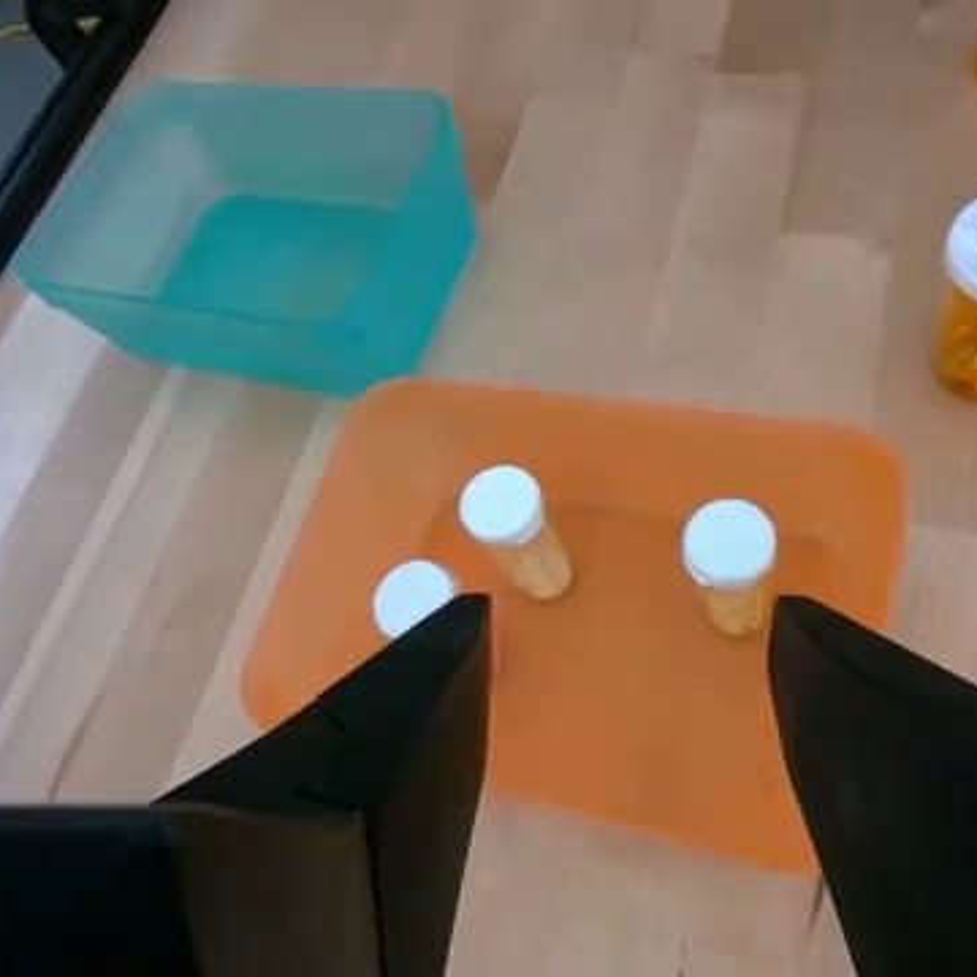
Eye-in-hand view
Which way should the camera turn, left or right, for the round white cap at column 731, row 530 to still be visible after whatever is at the centre of the current view has left the frame?
=> Right.
For someone standing in front of the camera and facing it, is the round white cap at column 731, row 530 to their right or left?
=> Left.
